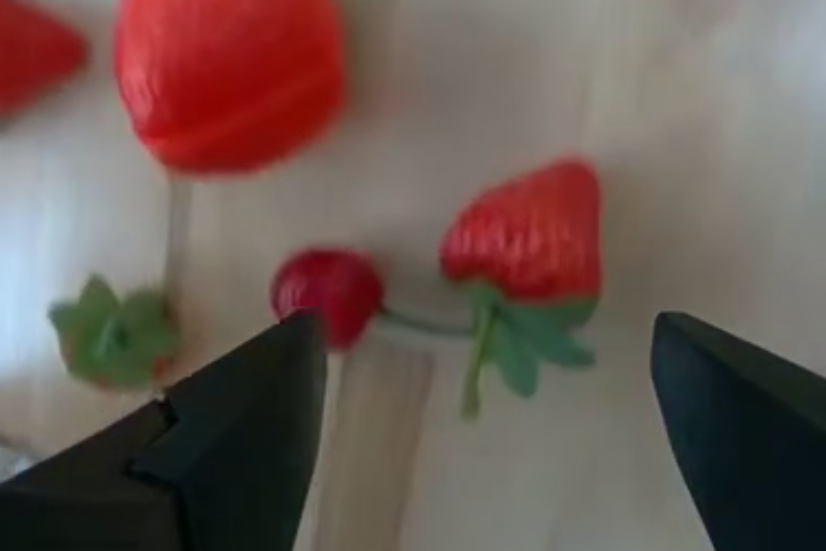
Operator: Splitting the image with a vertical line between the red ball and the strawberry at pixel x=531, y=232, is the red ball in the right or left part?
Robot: left
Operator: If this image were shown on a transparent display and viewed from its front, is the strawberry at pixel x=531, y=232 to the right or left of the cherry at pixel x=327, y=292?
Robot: right
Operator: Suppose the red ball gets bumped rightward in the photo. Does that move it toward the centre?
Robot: yes
